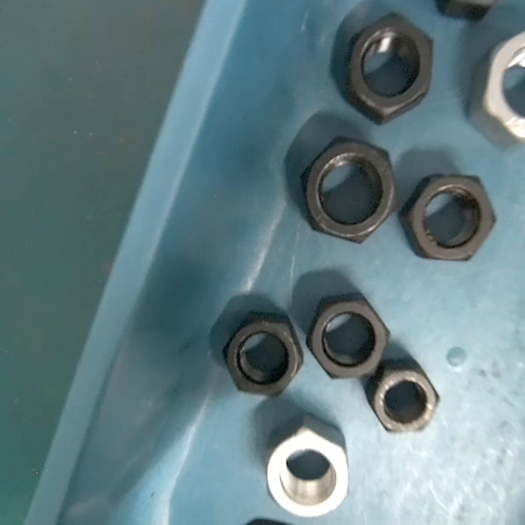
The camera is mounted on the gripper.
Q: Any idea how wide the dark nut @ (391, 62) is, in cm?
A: 2.0 centimeters
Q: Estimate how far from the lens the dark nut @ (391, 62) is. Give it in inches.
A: 4.6 inches
